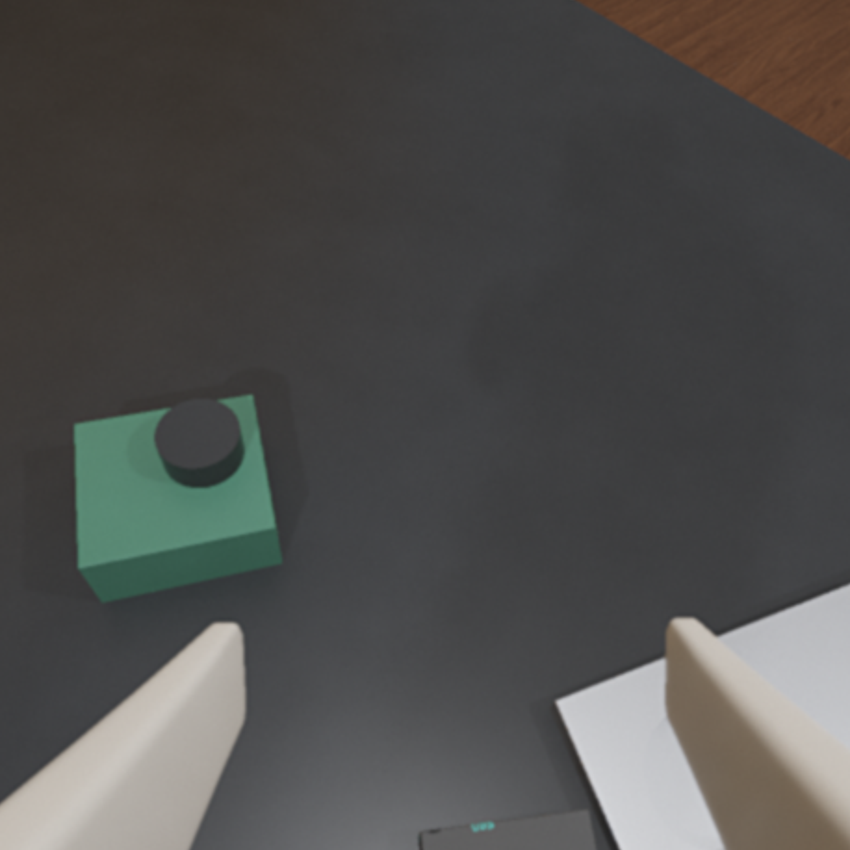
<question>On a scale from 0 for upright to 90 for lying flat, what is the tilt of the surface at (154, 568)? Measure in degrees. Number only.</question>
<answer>0</answer>
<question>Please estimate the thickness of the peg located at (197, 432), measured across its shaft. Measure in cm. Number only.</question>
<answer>3.4</answer>
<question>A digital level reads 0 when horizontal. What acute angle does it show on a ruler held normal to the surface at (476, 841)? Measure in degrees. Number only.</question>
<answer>90</answer>
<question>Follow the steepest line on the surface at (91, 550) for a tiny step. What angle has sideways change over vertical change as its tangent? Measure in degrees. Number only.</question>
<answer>90</answer>
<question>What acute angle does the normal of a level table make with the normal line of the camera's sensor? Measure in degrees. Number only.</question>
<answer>34</answer>
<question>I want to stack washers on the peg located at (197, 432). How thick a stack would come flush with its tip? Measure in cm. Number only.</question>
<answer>1.7</answer>
